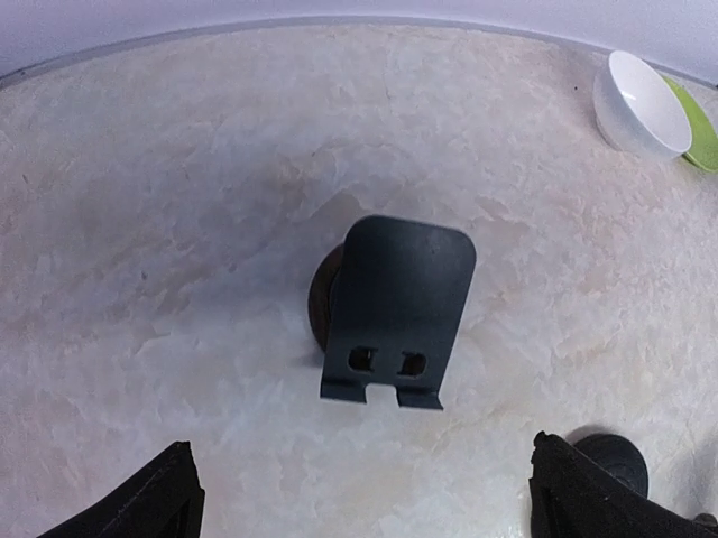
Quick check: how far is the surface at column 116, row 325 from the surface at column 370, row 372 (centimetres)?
Roughly 15.9 cm in a straight line.
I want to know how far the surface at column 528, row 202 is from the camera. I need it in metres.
Roughly 0.291 m.
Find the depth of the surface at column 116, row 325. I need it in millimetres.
Roughly 214 mm from the viewpoint.
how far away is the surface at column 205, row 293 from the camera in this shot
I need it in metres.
Around 0.230 m.
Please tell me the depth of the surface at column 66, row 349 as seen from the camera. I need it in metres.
The depth is 0.203 m.
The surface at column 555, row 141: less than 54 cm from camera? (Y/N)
Y
